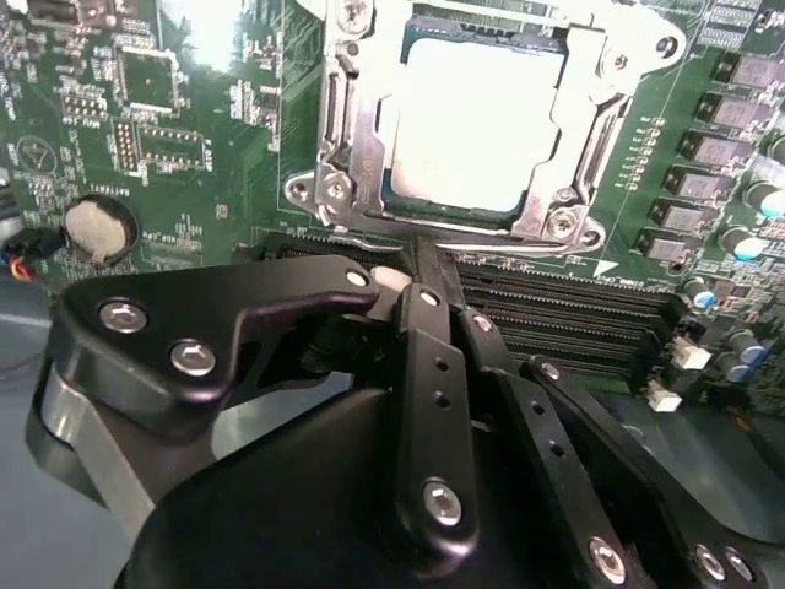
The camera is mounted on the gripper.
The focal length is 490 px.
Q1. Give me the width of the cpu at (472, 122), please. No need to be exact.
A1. 4 centimetres

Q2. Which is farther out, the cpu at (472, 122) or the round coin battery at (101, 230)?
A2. The round coin battery

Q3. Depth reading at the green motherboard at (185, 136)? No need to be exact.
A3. 15 centimetres

